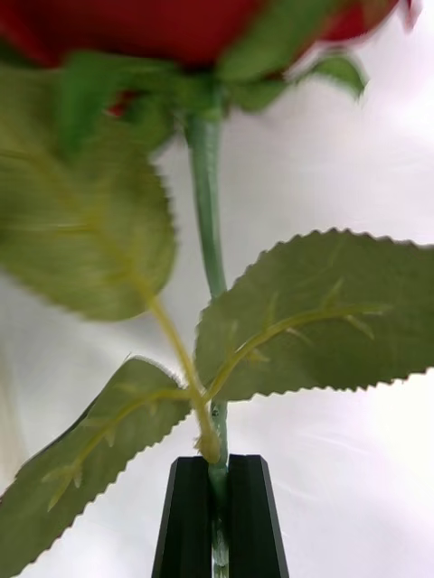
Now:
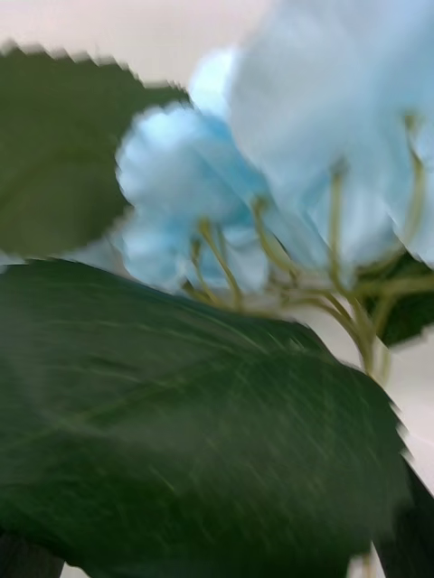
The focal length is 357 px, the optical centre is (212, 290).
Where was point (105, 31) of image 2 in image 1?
out of view
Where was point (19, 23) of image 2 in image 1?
out of view
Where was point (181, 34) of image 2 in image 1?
out of view
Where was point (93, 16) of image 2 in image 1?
out of view
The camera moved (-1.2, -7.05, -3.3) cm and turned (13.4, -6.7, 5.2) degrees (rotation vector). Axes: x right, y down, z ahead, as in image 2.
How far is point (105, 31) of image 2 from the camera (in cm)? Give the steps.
Same point in image 1: out of view, so can't triangulate
Depth by eye ≈ 16.7 cm
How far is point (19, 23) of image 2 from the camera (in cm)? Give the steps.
Same point in image 1: out of view, so can't triangulate
Depth by eye ≈ 17.3 cm
